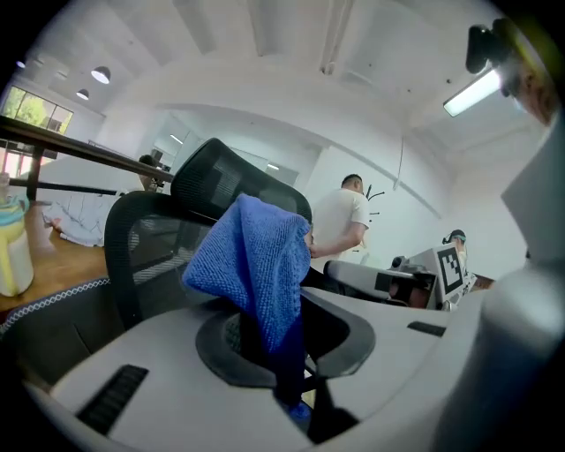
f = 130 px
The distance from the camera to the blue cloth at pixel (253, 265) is 72 mm.
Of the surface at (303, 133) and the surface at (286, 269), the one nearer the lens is the surface at (286, 269).
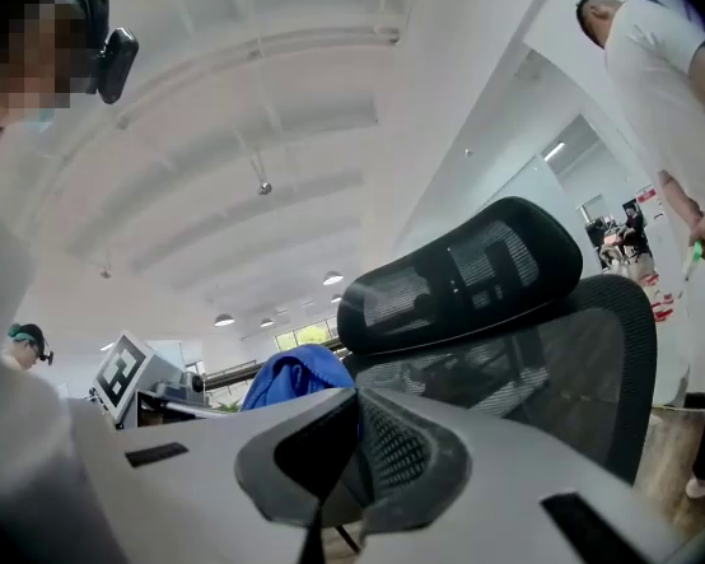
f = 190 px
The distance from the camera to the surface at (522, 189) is 2348 mm.
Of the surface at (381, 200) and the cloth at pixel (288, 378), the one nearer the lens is the cloth at pixel (288, 378).
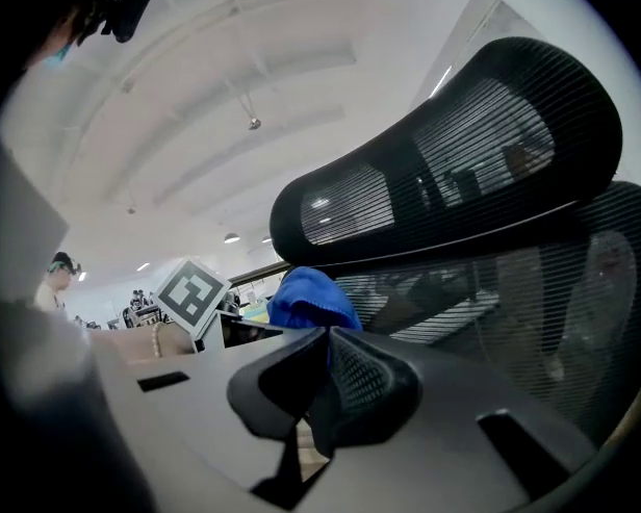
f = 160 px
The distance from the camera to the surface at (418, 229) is 128 mm.
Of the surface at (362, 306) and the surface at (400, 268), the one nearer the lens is the surface at (400, 268).
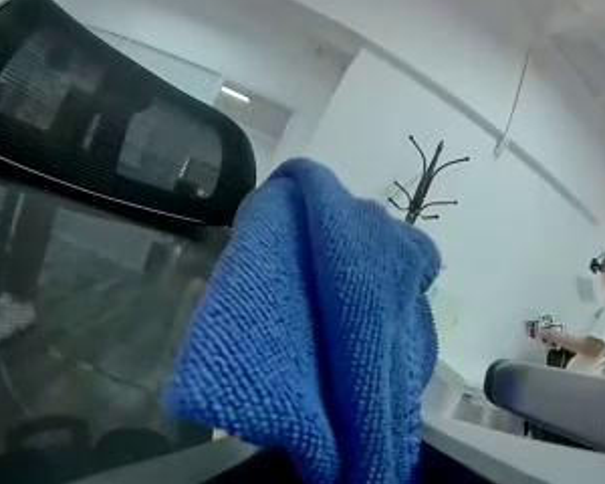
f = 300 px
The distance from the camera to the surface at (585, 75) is 1625 mm.
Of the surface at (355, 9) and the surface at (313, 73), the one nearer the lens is the surface at (355, 9).
